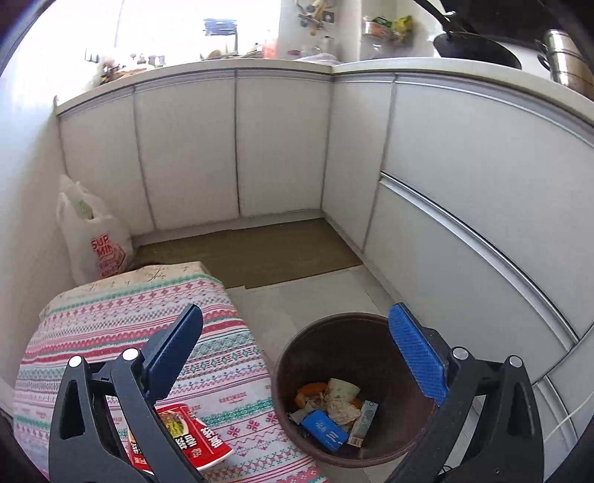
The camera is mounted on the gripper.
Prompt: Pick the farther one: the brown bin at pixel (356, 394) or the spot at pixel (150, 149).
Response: The spot at pixel (150, 149)

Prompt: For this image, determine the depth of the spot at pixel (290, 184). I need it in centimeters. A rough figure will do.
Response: 101 cm

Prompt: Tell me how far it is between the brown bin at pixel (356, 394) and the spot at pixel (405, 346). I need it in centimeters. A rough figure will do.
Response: 51 cm

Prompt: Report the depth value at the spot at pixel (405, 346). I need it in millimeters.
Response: 87 mm

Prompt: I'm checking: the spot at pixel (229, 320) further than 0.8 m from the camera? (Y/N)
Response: N

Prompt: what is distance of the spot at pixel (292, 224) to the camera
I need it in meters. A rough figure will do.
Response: 1.16 m

